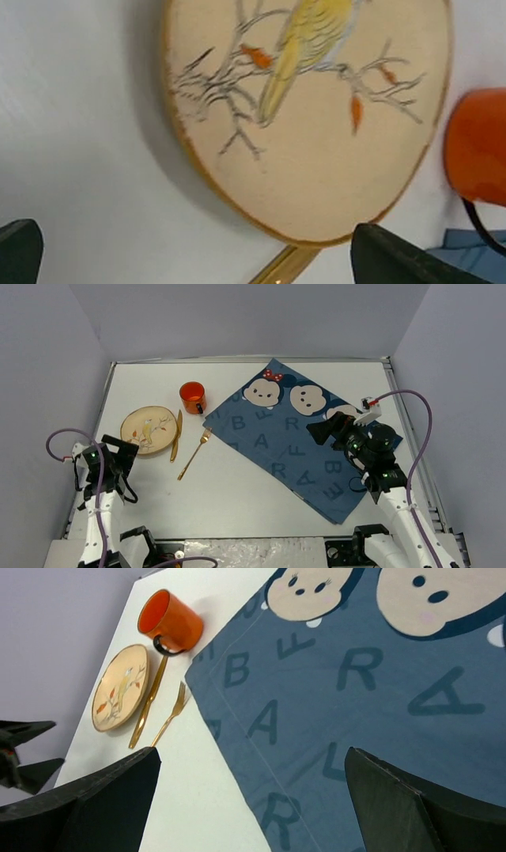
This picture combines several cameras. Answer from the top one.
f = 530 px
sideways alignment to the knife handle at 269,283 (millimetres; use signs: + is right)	34
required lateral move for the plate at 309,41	right
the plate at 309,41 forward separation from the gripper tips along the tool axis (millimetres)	142
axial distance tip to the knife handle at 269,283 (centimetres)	5.4
